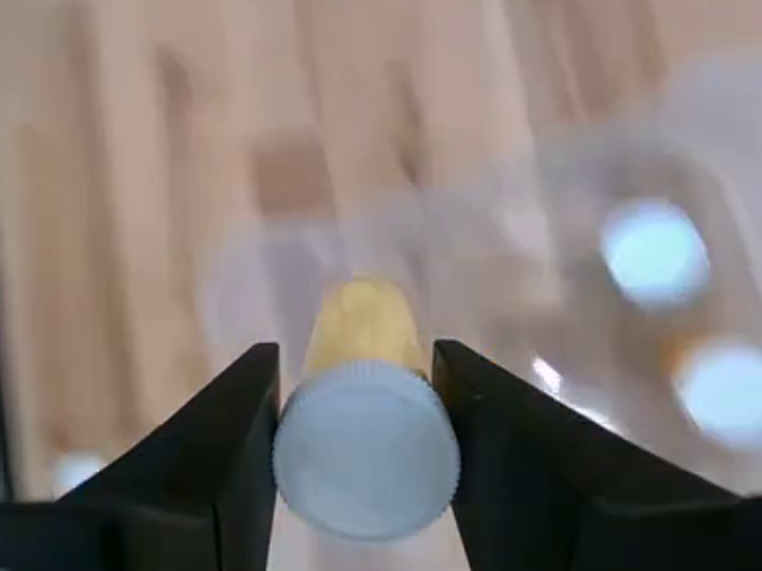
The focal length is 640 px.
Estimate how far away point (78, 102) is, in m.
0.37
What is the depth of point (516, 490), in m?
0.07
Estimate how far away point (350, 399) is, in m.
0.09
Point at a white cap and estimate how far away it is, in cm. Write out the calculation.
Location: (366, 462)
Endpoints: (367, 361), (367, 538)
Apparent size = 538 − 361 = 177 px
Actual size ≈ 2.4 cm
Depth = focal length × actual size ÷ apparent size = 640 × 2.4 ÷ 177 = 8.7 cm
